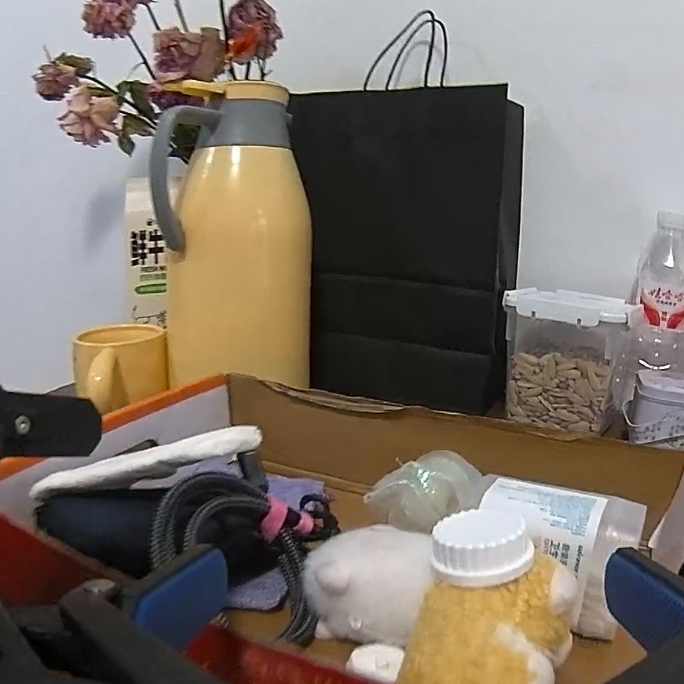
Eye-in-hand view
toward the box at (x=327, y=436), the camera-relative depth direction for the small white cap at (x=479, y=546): farther
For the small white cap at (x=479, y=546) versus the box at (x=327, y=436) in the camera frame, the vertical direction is down.
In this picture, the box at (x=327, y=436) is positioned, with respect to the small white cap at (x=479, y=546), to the left.
